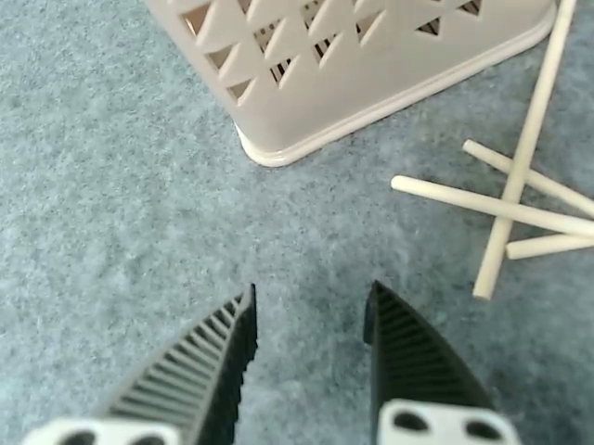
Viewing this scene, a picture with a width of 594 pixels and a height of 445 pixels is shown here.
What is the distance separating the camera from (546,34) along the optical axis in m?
0.164

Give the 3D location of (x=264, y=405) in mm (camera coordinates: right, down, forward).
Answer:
(-11, 64, 149)

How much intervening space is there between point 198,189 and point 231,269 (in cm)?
4.2

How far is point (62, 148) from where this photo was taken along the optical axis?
0.717 feet

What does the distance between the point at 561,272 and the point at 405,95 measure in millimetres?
84

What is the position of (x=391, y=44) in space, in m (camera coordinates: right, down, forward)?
(0.031, -0.059, 0.139)

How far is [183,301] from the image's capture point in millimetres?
170

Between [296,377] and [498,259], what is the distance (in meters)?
0.080

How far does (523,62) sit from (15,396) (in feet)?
0.819

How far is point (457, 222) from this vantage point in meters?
0.151

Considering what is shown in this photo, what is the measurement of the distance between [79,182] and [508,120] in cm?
19.4

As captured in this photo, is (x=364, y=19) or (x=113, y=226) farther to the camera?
(x=113, y=226)

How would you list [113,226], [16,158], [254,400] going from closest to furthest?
[254,400], [113,226], [16,158]

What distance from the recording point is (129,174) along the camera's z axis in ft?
0.656

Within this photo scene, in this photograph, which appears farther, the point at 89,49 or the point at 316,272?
the point at 89,49

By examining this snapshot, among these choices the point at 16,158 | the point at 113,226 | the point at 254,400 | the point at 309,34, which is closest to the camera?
the point at 309,34

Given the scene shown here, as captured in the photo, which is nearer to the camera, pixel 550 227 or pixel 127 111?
pixel 550 227

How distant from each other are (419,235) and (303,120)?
61 mm

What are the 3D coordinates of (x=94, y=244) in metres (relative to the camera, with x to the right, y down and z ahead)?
(-0.093, 0.009, 0.193)

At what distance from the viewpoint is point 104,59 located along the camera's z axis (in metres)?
0.232

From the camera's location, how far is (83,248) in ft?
0.634

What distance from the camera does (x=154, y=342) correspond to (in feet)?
0.552

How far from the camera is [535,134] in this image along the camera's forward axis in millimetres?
150
